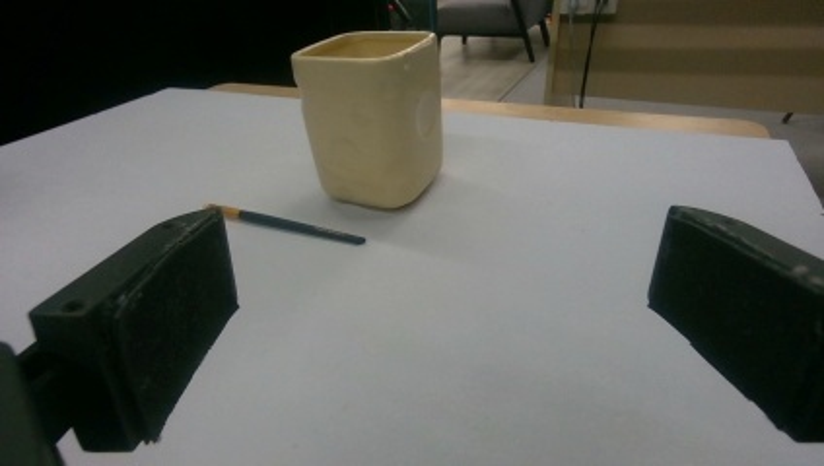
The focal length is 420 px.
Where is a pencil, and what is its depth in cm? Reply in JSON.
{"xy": [302, 228], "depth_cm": 30.3}
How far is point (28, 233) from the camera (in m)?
0.34
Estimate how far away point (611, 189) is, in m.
0.31
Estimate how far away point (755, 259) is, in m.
0.07
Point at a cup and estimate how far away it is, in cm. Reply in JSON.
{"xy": [368, 72], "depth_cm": 25.6}
